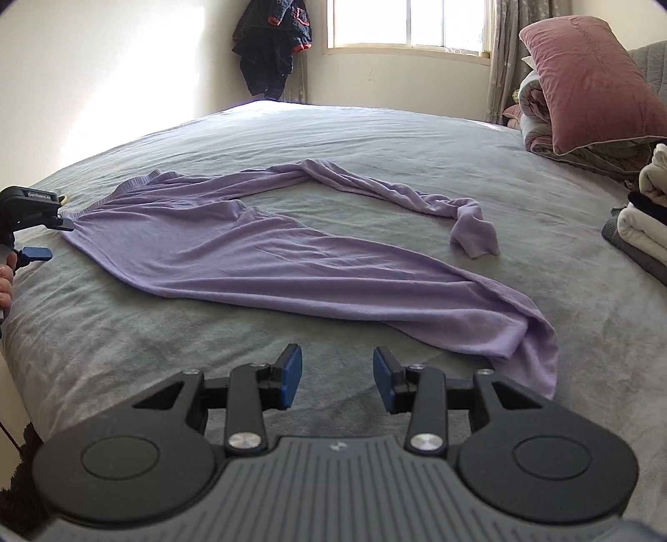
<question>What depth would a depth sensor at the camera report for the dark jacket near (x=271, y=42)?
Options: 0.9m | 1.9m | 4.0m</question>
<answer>1.9m</answer>
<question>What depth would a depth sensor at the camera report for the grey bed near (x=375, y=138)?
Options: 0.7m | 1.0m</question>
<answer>0.7m</answer>
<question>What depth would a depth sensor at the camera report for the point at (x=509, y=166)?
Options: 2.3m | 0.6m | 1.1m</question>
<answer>0.6m</answer>
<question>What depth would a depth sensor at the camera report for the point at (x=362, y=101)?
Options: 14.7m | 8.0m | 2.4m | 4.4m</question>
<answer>2.4m</answer>
